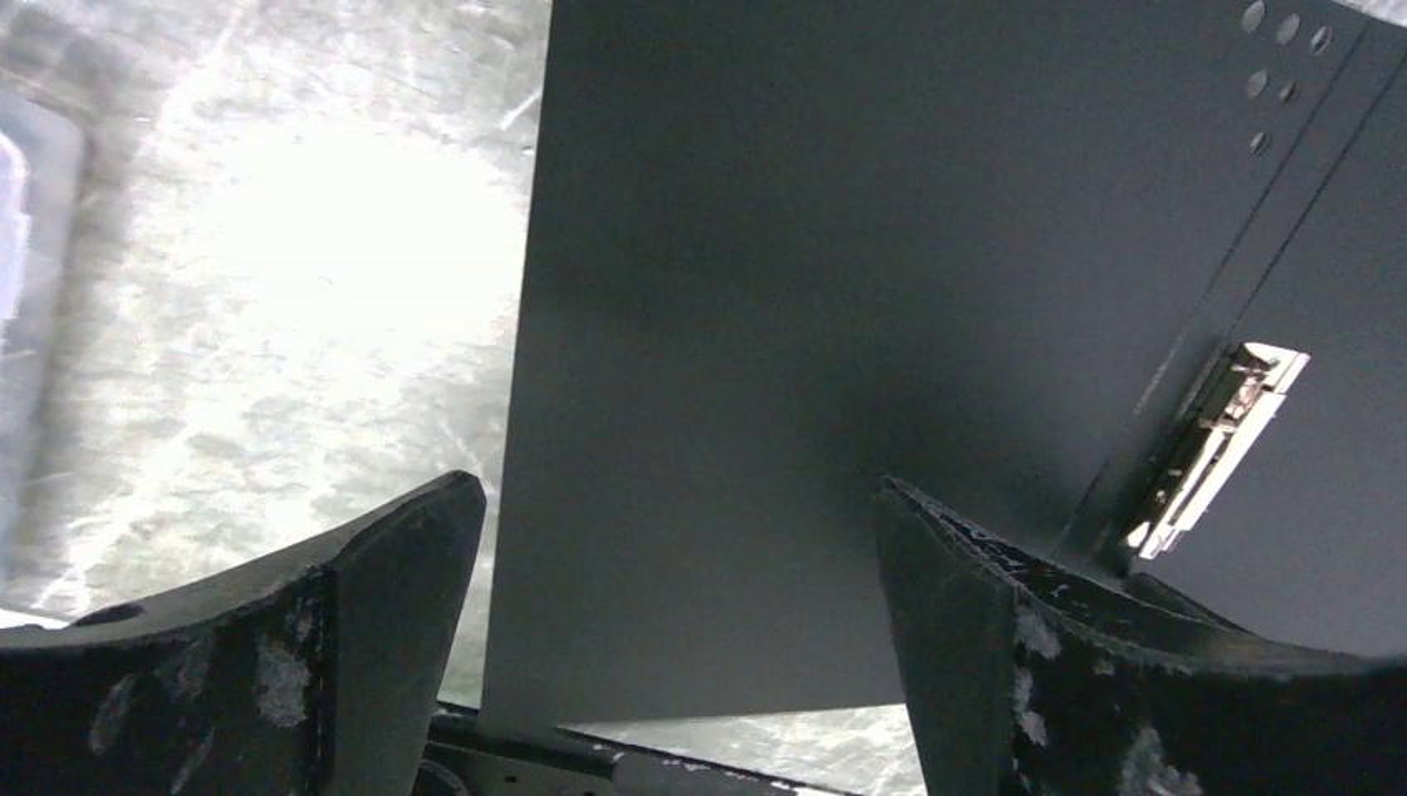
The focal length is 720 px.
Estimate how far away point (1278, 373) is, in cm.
26.9
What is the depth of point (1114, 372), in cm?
26.8
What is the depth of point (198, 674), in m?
0.066
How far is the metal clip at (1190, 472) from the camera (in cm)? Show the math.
Real size ≈ 9.5 cm
Endpoints: (1138, 547), (1279, 348)
Apparent size = √((1279 − 1138)² + (547 − 348)²) = 244 px
Distance from the camera = focal length × real size / apparent size = 720 × 9.5 / 244 = 28.0 cm
